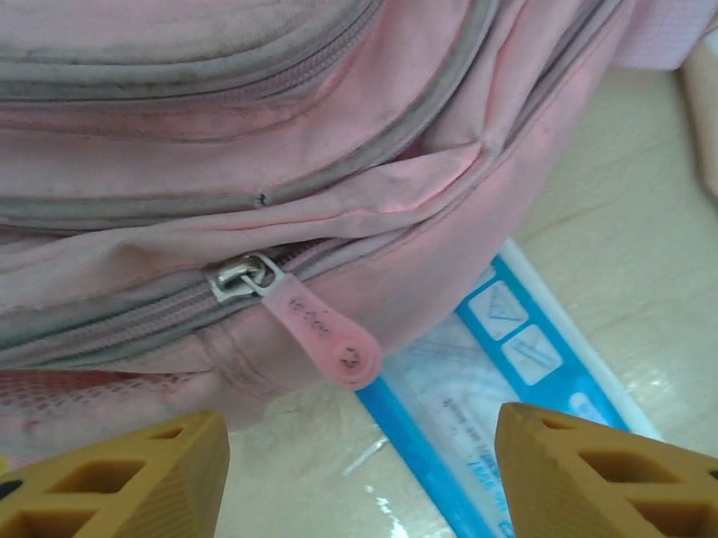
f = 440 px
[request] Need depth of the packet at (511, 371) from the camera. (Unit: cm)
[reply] 16 centimeters
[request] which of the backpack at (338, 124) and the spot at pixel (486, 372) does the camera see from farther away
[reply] The spot at pixel (486, 372)
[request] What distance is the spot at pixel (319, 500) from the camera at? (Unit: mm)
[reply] 173 millimeters
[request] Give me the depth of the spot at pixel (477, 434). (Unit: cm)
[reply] 17 centimeters
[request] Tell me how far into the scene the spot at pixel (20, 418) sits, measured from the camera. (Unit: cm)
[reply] 11 centimeters
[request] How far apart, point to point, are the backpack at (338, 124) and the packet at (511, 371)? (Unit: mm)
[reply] 111 millimeters
